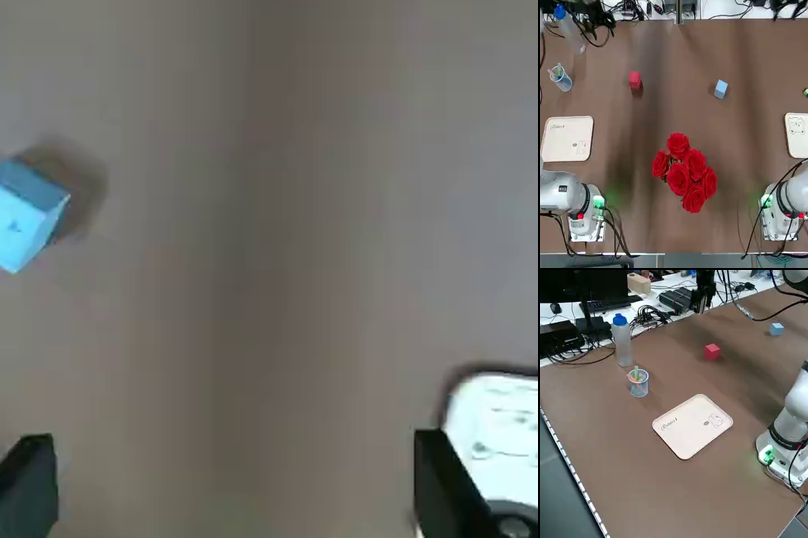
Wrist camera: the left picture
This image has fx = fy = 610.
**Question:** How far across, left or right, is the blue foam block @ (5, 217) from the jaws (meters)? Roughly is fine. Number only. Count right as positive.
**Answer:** -0.19

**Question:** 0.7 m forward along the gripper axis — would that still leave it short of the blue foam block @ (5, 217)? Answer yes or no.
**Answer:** No.

